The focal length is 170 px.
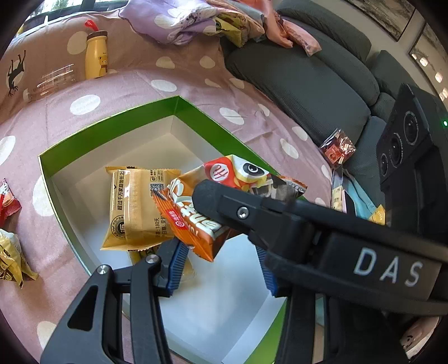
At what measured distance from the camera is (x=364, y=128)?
54.1 centimetres

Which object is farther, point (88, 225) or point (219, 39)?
point (219, 39)

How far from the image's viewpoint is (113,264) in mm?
132

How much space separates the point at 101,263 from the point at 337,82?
0.904 meters

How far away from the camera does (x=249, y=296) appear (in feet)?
0.554

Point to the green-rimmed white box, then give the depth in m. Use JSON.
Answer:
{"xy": [112, 132], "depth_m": 0.163}

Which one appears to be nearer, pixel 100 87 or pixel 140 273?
pixel 140 273

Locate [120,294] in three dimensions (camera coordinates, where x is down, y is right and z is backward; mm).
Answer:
(57, -53, -62)

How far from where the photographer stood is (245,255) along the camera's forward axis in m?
0.201

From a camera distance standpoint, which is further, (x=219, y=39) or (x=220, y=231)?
(x=219, y=39)

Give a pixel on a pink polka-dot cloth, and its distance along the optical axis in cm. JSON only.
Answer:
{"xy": [196, 92], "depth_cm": 40.0}

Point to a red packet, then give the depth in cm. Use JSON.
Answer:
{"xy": [336, 148], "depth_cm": 50.5}

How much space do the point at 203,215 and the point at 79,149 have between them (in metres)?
0.162

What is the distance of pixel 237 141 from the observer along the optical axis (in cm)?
20.5

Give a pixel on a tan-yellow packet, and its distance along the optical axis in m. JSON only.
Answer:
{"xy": [134, 213], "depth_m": 0.129}

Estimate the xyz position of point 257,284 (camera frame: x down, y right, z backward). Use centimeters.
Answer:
(12.4, 4.0, -18.3)

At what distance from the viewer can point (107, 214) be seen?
158 mm

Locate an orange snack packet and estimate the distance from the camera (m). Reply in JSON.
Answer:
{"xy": [193, 221], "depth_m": 0.085}

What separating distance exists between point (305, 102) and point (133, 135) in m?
0.625

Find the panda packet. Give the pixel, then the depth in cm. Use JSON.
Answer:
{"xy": [246, 171], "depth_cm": 10.6}

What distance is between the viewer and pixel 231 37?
54.1 cm

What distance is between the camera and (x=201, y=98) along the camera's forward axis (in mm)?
392

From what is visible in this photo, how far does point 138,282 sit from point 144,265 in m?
0.012
